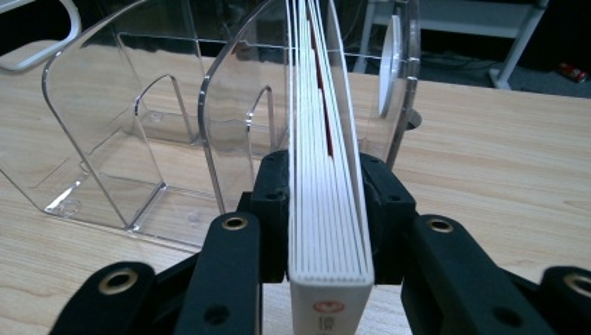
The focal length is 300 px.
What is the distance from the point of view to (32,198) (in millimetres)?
220

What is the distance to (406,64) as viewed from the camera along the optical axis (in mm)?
108

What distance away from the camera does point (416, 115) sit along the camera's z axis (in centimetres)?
32.2

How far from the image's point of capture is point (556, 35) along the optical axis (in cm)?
173.9

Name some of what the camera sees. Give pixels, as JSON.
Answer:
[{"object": "book", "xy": [315, 105]}]

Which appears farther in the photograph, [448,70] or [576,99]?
[448,70]

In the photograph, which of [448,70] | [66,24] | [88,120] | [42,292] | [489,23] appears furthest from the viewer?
[448,70]

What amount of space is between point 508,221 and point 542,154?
0.102 m

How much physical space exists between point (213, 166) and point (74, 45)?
92mm

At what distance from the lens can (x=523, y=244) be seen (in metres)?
0.211

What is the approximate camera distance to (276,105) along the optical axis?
24.4 cm

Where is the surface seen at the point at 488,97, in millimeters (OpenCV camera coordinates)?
(223, -81, 347)

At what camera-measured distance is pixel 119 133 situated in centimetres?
18.9

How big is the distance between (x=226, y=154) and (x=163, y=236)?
0.337 feet

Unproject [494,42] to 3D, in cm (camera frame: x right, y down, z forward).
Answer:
(115.8, -72.4, 174.7)

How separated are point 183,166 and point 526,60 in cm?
229.0

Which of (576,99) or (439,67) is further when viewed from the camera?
(439,67)

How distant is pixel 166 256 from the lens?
0.677ft
